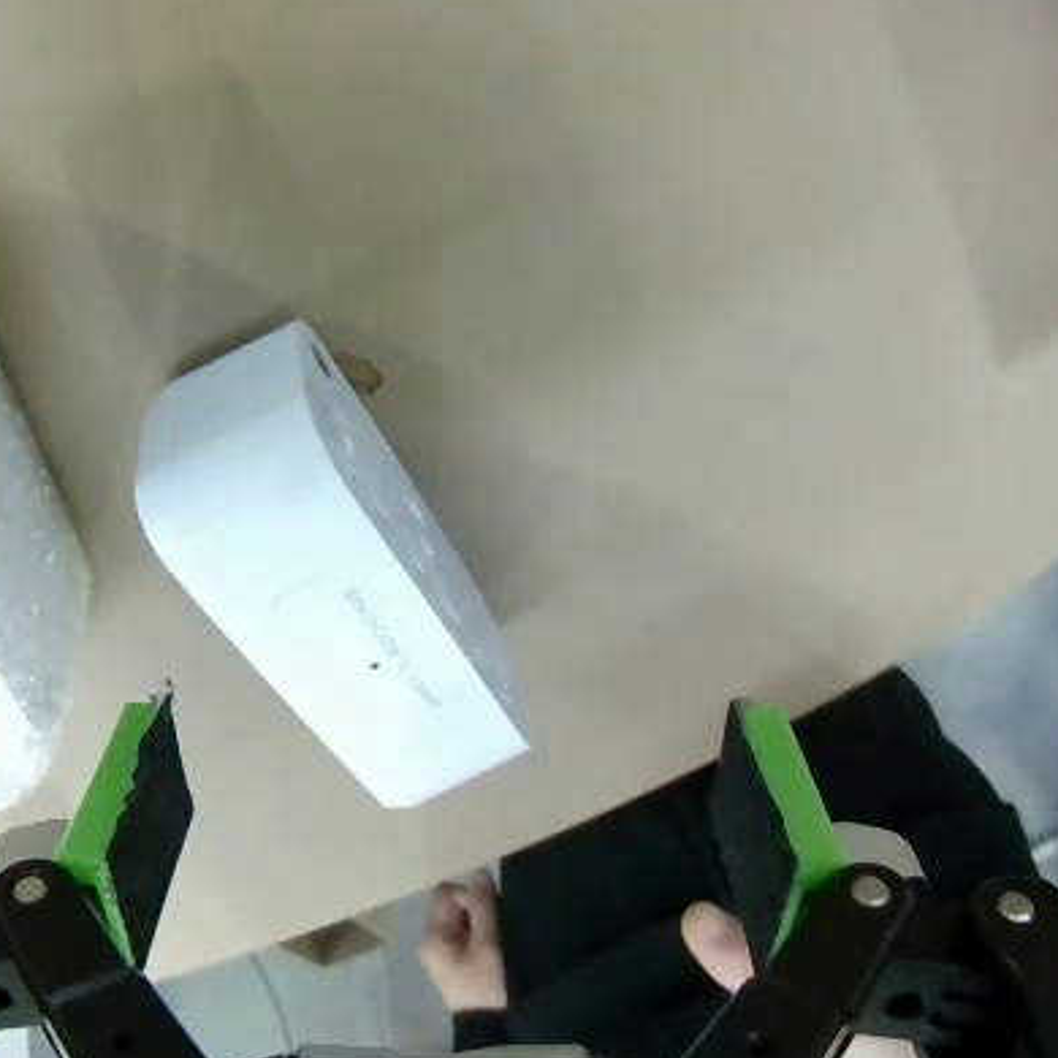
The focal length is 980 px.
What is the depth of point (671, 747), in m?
0.39
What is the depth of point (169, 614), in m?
0.32
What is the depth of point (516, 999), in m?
0.53
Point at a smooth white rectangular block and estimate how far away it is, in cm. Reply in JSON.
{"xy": [280, 508], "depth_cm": 21.3}
